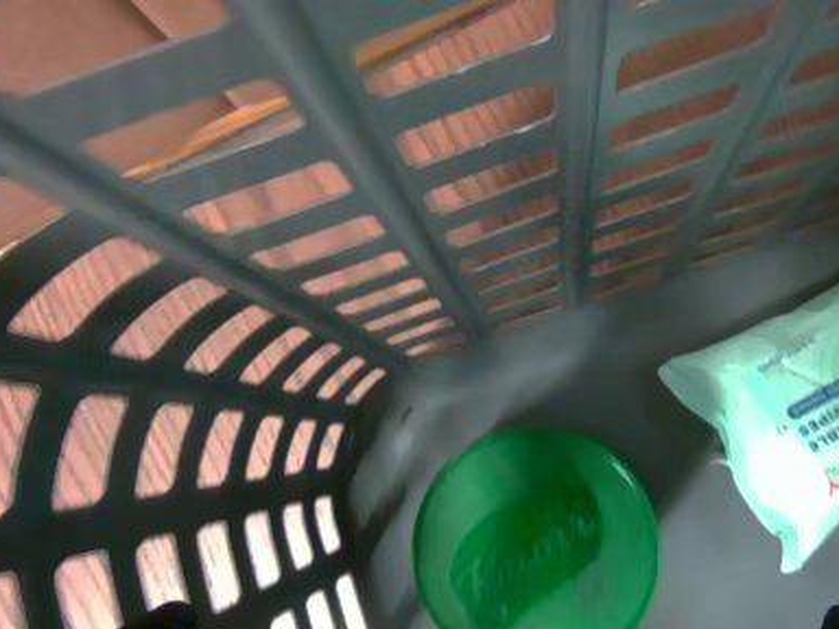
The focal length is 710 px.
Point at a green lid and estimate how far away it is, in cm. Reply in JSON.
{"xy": [536, 516], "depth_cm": 18.4}
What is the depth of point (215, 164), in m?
0.097
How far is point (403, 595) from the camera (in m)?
0.263
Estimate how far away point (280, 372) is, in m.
0.187
